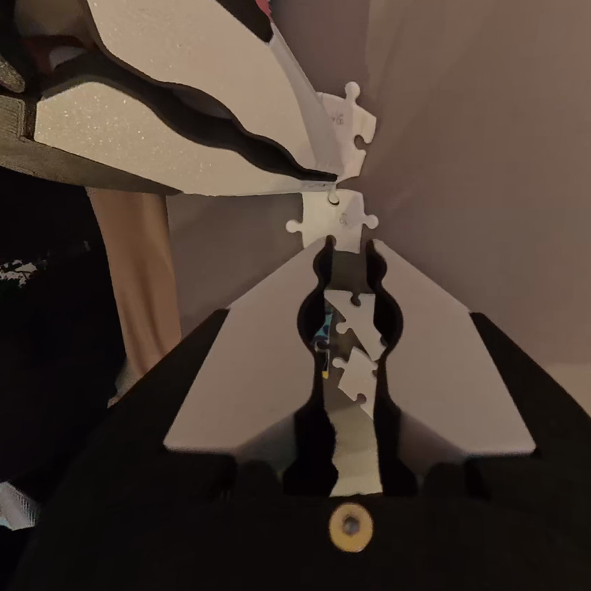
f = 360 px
Input: State how much farther from the camera point (542, 1) is than point (586, 528). Tell me briefly.
Output: 1.6 inches farther.
Input: how far point (542, 440) from point (149, 491)
Tell me briefly.
Output: Looks like 2.6 inches.
Input: Depth estimate for point (397, 87), please. Answer in a sentence.
Output: The depth is 4.8 inches.
Input: Is the distance from the camera to point (551, 203) smaller than the distance from the camera to point (542, 440)?
Output: no
Input: If you measured straight from point (586, 528) to point (459, 295) with a ruler, what would you get? Tell me briefly.
Output: ~3.8 inches
Input: Depth reading at point (459, 295)? Tell me briefly.
Output: Roughly 5.4 inches from the viewpoint.
Input: please estimate depth for point (149, 491)
Tell me briefly.
Output: Looks like 2.5 inches.
Input: Please estimate how far point (397, 87) lies from point (551, 203). Tell me briefly.
Output: Looks like 2.6 inches.
